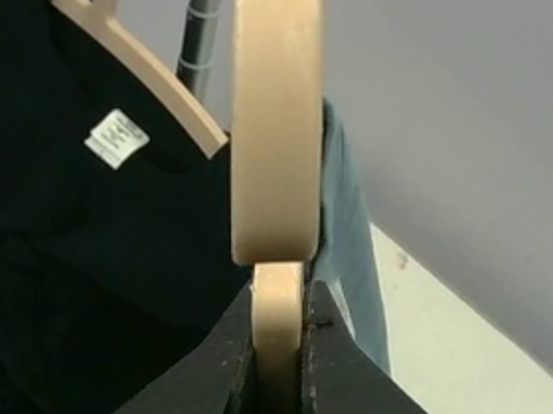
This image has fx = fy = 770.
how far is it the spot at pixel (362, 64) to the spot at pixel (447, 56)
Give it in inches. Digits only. 4.6
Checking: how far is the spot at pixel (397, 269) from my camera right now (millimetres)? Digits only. 823
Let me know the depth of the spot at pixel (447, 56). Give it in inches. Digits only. 31.1
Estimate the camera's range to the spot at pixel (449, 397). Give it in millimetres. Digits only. 706
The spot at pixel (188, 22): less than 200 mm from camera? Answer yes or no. No
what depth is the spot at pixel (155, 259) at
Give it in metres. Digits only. 0.502
